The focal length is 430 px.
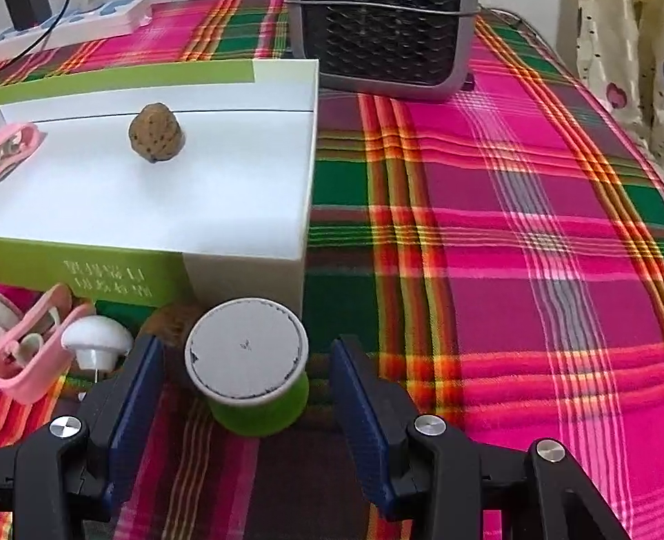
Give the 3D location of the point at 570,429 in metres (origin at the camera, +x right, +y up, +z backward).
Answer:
(0.089, -0.058, -0.129)

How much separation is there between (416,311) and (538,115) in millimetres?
200

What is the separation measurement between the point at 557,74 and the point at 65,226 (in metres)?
0.403

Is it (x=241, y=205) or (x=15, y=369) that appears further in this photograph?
(x=241, y=205)

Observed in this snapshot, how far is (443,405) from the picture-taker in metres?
0.136

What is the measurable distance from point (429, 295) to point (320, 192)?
73 millimetres

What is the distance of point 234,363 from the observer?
10.8 cm

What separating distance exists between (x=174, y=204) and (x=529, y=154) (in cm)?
20.4

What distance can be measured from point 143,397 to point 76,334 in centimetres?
4.8

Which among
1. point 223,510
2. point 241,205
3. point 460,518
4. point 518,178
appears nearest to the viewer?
point 460,518

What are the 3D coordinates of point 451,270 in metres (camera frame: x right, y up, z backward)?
(0.050, -0.001, -0.171)

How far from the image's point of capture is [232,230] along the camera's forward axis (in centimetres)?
17.9

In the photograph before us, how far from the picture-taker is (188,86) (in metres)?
0.224

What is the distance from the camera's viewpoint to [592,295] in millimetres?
166

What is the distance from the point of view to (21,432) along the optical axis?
4.48 inches

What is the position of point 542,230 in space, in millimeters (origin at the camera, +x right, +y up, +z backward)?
(105, 17, -190)

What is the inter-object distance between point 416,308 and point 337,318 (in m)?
0.030

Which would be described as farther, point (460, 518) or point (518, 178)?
point (518, 178)

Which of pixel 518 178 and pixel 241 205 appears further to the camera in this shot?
pixel 518 178

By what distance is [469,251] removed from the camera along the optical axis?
17.8 cm

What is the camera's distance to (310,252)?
17.5 centimetres

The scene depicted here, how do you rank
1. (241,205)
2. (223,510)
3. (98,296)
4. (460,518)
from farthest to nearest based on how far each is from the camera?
(241,205)
(98,296)
(223,510)
(460,518)

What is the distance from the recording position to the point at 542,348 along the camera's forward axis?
150 mm
